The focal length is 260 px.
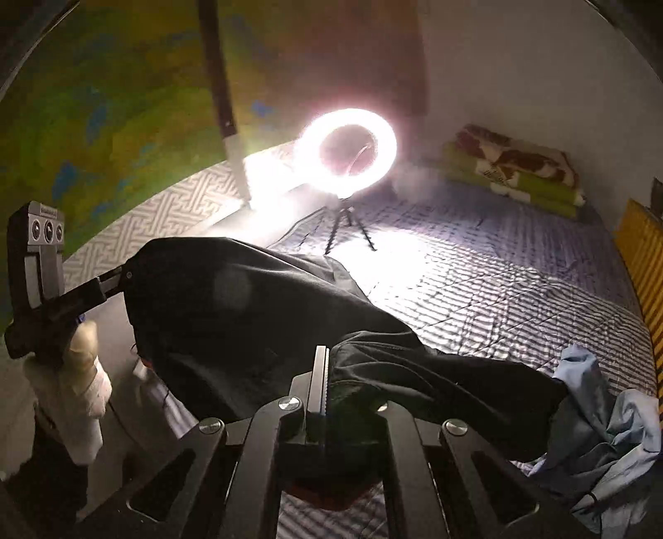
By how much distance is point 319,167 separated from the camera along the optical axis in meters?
0.698

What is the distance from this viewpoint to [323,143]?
0.634m

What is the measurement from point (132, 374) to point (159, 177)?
54.4cm

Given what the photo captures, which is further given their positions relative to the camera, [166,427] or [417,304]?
[417,304]

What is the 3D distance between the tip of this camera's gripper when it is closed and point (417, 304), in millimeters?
549

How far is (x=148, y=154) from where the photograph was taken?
445mm

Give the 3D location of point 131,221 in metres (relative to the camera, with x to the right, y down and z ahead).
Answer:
(-0.495, -0.166, 0.477)

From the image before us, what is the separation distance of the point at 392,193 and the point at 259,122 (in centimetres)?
74.4

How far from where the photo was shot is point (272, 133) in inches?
26.83

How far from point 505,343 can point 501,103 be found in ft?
5.031

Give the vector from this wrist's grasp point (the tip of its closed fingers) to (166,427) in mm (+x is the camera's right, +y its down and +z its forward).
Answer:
(-383, 285, 307)

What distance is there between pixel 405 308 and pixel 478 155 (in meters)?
1.033

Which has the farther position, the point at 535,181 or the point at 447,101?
the point at 447,101

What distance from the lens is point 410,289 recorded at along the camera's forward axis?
67.6cm

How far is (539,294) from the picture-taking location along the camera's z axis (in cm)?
56.8

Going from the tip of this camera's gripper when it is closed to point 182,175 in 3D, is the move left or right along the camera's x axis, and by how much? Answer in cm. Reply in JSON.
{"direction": "left", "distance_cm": 39.3}

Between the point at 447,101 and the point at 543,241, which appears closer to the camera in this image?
the point at 543,241

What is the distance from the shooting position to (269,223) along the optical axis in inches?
35.57

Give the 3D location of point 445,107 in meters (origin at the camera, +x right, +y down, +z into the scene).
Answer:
(0.762, -1.218, 1.288)

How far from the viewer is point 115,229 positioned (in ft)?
1.449

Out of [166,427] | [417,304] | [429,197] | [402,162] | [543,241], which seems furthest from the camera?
[402,162]

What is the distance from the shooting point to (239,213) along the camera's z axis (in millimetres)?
787

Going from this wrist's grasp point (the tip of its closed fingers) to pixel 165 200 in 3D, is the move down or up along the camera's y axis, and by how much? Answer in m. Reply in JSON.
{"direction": "up", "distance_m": 0.264}

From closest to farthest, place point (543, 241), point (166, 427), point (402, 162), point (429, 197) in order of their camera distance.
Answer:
1. point (166, 427)
2. point (543, 241)
3. point (429, 197)
4. point (402, 162)

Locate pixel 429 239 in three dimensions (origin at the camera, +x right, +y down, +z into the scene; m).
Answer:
(0.339, -0.172, 0.844)

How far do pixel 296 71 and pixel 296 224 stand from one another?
1.963 feet

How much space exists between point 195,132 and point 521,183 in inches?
54.98
